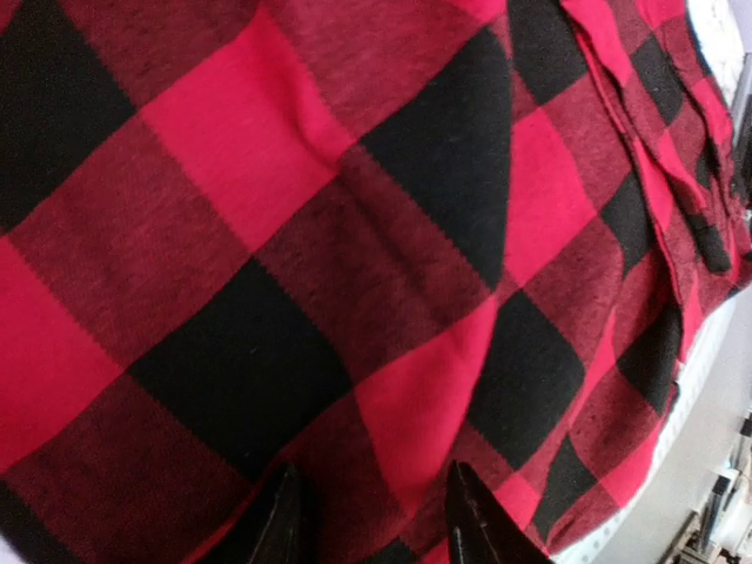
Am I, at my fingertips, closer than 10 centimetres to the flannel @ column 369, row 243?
Yes
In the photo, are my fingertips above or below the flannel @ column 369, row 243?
Below
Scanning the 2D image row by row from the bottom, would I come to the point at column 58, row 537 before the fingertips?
Yes
